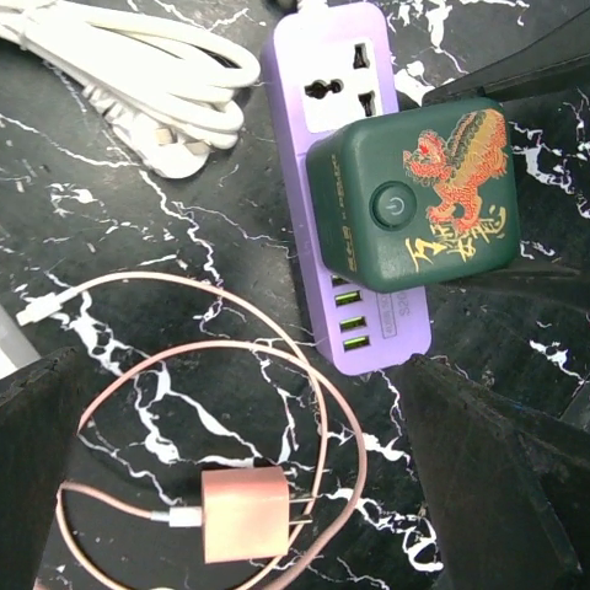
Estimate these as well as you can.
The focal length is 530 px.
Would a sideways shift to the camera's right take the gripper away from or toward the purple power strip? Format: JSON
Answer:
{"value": "toward"}
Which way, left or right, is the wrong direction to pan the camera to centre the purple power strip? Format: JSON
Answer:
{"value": "left"}
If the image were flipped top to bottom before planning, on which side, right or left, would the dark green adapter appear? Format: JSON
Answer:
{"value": "right"}
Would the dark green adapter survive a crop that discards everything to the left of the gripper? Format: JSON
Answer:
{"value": "yes"}
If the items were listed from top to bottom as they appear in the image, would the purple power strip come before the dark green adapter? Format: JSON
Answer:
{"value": "no"}
